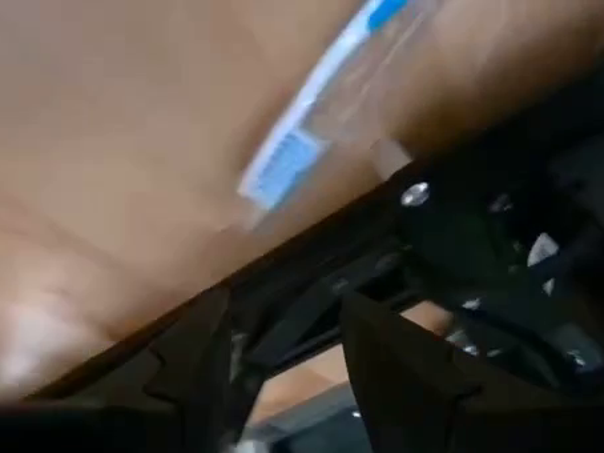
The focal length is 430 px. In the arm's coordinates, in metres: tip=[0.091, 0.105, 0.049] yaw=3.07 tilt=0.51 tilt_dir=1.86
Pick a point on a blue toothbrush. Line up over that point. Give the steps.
Blue toothbrush: pixel (309, 100)
Going straight down, the gripper lands at: (245, 152)
Offset right in the picture ≈ 0.021 m
Offset up in the picture ≈ 0.020 m
Picture right, in the arm's axes = (cos(yaw), sin(yaw)) = (cos(3.07), sin(3.07)) = (-0.997, 0.072)
Picture up, in the arm's axes = (-sin(yaw), cos(yaw)) = (-0.072, -0.997)
Move = offset right × picture right + offset up × picture up = 0.021 × (-0.997, 0.072) + 0.020 × (-0.072, -0.997) = (-0.022, -0.018) m
Target = tip + move = (0.091, 0.105) + (-0.022, -0.018) = (0.069, 0.087) m
Length of the move = √((-0.022)² + (-0.018)²) = 0.028 m
Already lined up (within 0.02 m)? 0.028 ≥ 0.02, so no
